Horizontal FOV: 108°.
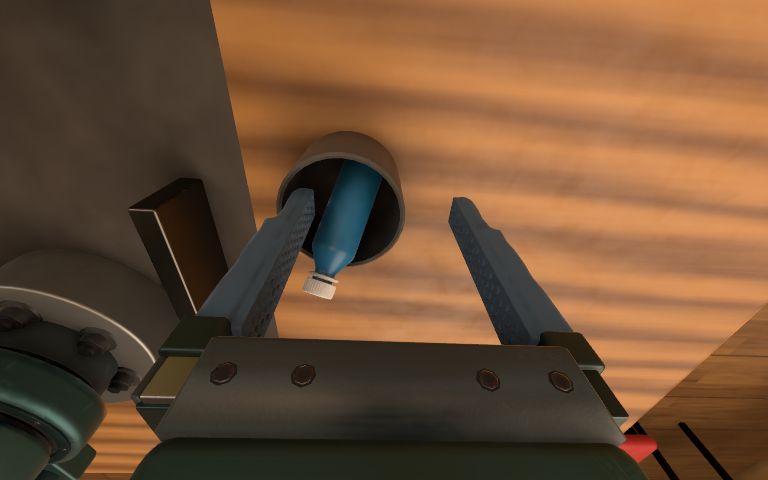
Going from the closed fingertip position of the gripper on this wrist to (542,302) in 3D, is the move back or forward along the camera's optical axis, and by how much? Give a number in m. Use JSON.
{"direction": "back", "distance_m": 0.075}

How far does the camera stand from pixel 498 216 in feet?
0.710

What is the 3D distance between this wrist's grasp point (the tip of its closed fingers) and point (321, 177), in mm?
56

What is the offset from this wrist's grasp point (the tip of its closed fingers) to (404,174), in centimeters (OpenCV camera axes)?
(1.5, -2.6, 3.0)

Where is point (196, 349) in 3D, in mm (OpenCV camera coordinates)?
(-44, 26, 66)

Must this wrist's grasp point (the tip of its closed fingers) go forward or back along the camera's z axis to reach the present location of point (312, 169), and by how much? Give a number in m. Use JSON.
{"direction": "forward", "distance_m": 0.024}

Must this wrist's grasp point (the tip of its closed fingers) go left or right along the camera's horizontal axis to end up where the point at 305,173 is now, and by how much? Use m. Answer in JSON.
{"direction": "left", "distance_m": 0.053}

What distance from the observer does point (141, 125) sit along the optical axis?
0.177 metres

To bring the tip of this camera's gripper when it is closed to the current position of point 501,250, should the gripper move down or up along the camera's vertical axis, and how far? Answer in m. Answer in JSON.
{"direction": "down", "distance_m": 0.025}

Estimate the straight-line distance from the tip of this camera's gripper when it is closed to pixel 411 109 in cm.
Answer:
6.4

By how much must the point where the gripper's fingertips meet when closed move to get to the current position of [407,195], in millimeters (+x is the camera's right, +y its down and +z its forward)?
(18, -12, 39)

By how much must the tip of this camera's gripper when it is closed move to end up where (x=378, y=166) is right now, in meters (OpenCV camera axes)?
(-0.002, -0.017, -0.024)

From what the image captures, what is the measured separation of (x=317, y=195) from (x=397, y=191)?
0.249 ft

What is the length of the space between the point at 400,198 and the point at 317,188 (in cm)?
7.4

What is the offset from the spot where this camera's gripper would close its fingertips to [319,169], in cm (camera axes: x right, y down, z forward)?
(-4.4, -2.8, 2.4)

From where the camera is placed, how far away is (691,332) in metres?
0.294

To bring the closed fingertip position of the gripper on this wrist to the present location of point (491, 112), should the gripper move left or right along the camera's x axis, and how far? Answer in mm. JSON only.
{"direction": "right", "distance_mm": 68}

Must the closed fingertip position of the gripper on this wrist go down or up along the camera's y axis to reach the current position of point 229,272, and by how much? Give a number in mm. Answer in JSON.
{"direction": "down", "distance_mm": 31}

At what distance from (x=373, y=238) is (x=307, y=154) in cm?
7.0

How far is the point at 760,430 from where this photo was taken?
2041 mm
